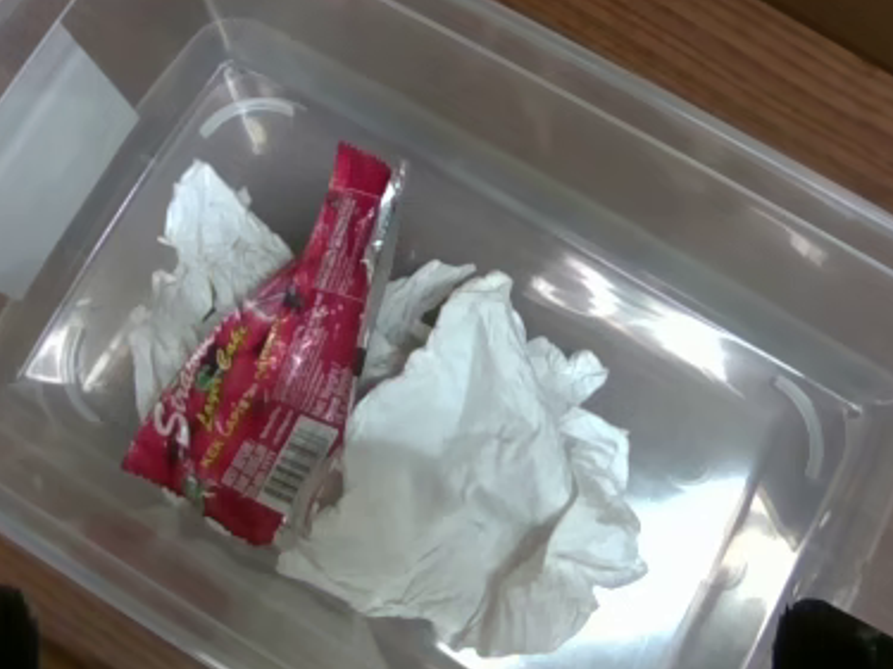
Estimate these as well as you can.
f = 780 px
depth of the red snack wrapper at pixel 267,367
No need to be exact. Answer: 27 centimetres.
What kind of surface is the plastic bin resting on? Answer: The bin is resting on a brown wood-grain surface.
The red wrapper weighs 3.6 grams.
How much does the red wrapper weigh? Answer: The red wrapper weighs 3.6 grams.
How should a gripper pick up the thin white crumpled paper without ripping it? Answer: Pinch it gently
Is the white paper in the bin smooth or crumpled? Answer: Crumpled
